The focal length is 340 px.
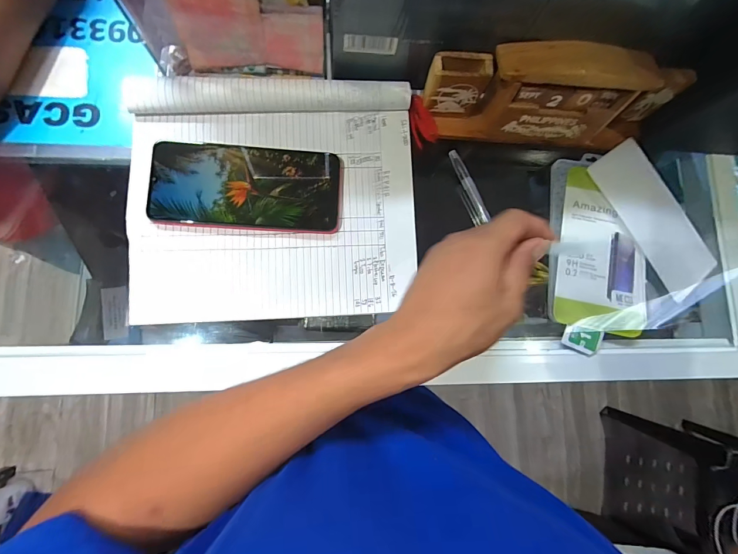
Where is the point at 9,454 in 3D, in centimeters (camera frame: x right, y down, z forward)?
(-120.6, 59.5, 114.8)

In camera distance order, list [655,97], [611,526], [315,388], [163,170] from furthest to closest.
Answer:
[611,526]
[655,97]
[163,170]
[315,388]

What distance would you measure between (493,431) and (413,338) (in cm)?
133.0

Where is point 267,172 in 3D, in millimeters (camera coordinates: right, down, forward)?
(-90, -93, 303)

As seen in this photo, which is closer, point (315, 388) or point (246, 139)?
point (315, 388)

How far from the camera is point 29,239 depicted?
506 mm

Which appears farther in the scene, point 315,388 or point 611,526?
point 611,526

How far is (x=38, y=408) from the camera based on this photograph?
3.875ft

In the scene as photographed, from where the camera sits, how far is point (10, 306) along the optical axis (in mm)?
1219

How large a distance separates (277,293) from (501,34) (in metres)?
0.293

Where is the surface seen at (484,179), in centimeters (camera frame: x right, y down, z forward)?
(15.3, -12.9, 45.2)

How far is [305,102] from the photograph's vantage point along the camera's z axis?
12.25 inches

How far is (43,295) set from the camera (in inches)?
47.11

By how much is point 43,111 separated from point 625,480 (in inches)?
75.78

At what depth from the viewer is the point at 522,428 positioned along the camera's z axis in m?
1.329

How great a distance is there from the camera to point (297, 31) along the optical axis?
0.896 feet

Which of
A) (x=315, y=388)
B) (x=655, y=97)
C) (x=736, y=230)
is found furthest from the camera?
(x=736, y=230)

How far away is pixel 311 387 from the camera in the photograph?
0.748 feet

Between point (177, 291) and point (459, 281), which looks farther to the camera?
point (177, 291)

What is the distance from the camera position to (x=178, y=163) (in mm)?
295

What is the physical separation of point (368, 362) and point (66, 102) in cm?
35.7

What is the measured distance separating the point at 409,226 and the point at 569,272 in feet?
0.539

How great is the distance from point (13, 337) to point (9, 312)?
0.091 meters
